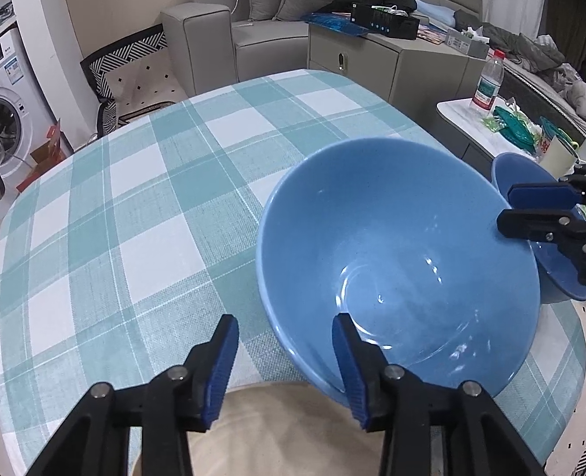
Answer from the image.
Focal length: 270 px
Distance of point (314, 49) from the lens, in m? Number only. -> 0.779
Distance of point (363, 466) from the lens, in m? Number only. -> 0.127
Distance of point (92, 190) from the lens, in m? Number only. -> 0.281
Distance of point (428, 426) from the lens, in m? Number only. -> 0.049
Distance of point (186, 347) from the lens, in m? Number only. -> 0.185
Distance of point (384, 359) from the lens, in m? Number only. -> 0.082
